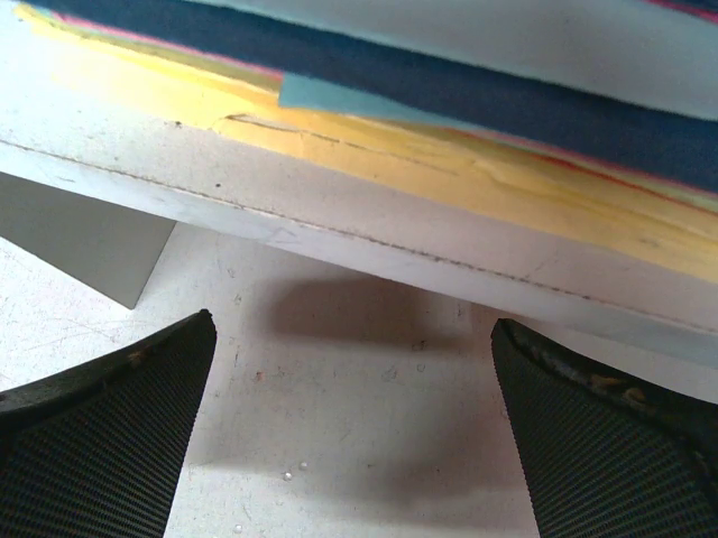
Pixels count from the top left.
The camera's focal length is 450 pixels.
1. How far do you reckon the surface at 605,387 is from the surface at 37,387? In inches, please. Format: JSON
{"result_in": 4.3}
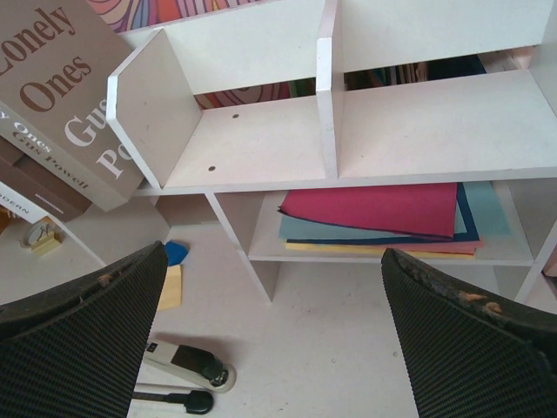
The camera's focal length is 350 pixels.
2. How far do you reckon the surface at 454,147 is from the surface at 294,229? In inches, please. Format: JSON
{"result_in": 8.0}
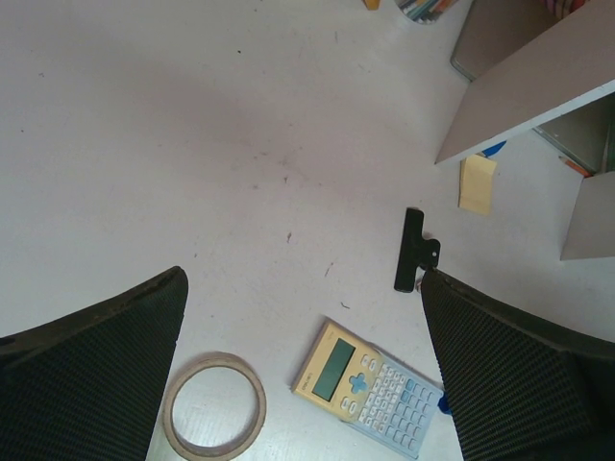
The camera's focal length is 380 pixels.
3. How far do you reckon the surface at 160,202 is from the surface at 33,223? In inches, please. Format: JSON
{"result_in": 4.2}
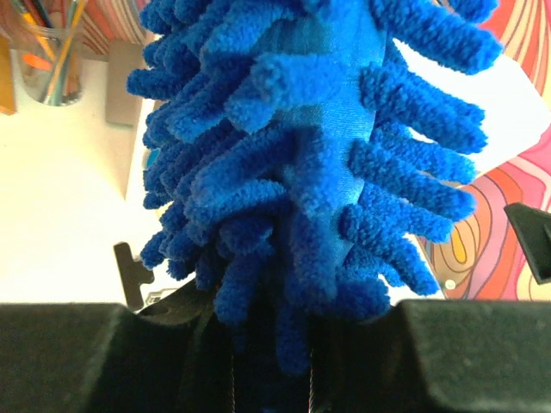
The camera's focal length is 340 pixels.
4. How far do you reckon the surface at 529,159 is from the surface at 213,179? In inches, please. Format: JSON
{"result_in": 30.5}
